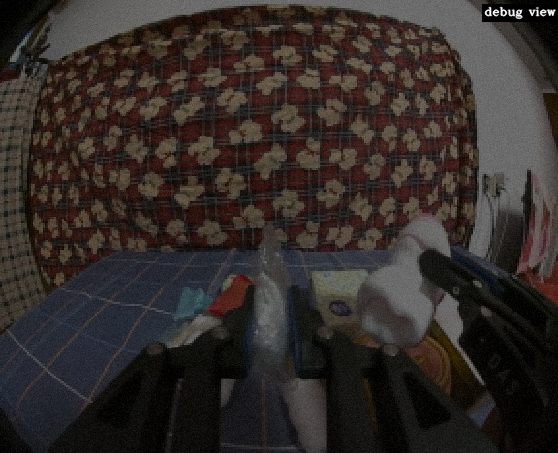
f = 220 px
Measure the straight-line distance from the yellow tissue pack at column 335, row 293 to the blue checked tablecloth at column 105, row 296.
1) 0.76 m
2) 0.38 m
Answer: 2)
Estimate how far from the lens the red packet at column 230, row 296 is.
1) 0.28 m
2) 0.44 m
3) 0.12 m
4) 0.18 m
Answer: 1)
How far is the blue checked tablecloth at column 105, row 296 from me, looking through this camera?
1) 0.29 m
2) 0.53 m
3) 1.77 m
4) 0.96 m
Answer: 1)
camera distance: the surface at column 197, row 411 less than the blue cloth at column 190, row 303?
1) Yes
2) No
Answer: 1)
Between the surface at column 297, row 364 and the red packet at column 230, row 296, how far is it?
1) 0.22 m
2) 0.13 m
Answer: 1)
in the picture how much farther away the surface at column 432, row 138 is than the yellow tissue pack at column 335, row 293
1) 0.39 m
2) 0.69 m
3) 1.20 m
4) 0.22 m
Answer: 4)
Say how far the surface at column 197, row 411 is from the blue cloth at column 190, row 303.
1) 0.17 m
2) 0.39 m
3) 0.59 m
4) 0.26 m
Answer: 4)
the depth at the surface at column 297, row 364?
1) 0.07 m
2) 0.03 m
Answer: 1)
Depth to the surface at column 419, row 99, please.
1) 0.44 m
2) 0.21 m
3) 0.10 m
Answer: 1)
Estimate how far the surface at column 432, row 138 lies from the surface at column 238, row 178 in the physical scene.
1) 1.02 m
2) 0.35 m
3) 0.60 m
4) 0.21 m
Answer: 3)
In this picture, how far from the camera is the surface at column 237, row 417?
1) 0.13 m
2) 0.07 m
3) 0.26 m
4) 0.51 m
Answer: 1)
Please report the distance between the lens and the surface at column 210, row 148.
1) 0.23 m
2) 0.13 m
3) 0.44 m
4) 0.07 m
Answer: 3)
